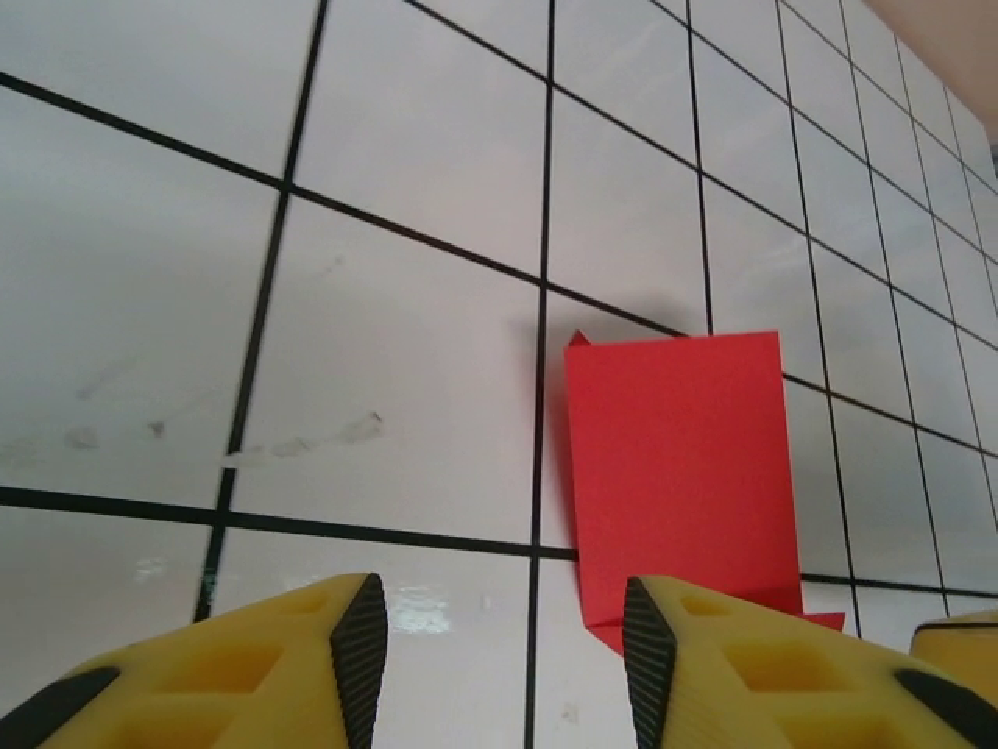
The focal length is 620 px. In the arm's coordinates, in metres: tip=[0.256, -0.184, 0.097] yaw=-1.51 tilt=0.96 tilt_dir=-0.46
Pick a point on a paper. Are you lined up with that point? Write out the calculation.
Paper: pixel (679, 453)
Spot straight below the gripper: (308, 594)
Error right in the image ≈ 0.121 m
Error up in the image ≈ 0.048 m
Image right, in the arm's axes = (cos(yaw), sin(yaw)) = (cos(-1.51), sin(-1.51)) = (0.061, -0.998)
Image up, in the arm's axes = (-sin(yaw), cos(yaw)) = (0.998, 0.061)
Move = error right × image right + error up × image up = 0.121 × (0.061, -0.998) + 0.048 × (0.998, 0.061) = (0.055, -0.118) m
New position = tip + move = (0.256, -0.184) + (0.055, -0.118) = (0.311, -0.302) m
Distance to move = √(0.055² + (-0.118)²) = 0.130 m
Lined up (within 0.02 m)? 0.130 ≥ 0.02, so no
